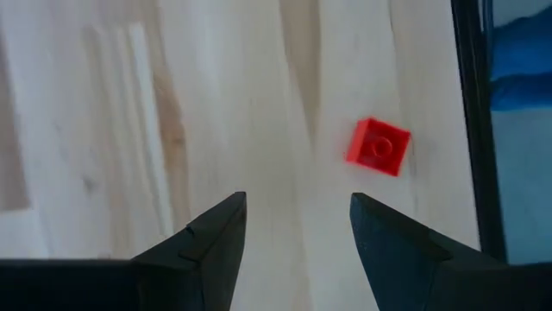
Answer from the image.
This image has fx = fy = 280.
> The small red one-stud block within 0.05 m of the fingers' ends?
no
